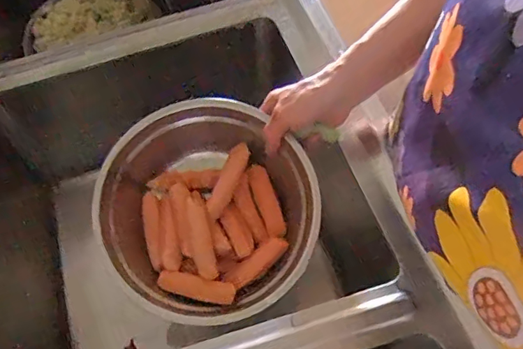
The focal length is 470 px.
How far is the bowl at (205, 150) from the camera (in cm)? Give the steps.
Edge pixels: (92, 211), (321, 211)
Physical size ≈ 27.4 cm
Apparent size = 321 − 92 = 229 px
Distance = focal length × physical size / apparent size = 470 × 27.4 / 229 = 56.2 cm
